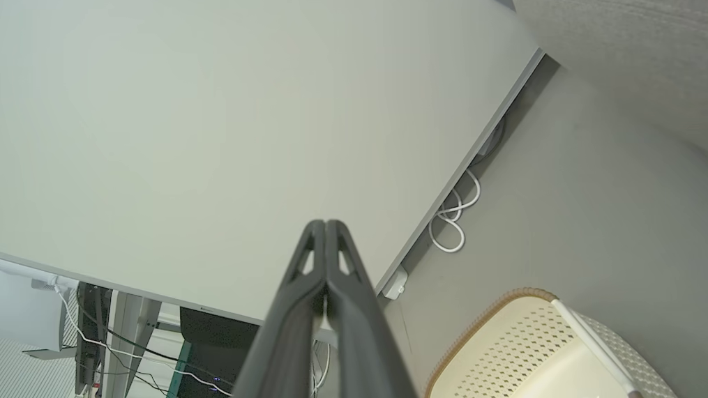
less depth (the spot at pixel (x=395, y=271) vs the spot at pixel (x=162, y=141)) - the spot at pixel (x=162, y=141)
deeper object, the spot at pixel (x=665, y=14) vs the spot at pixel (x=467, y=0) - the spot at pixel (x=467, y=0)
the spot at pixel (x=125, y=106) camera distance - 0.620 metres
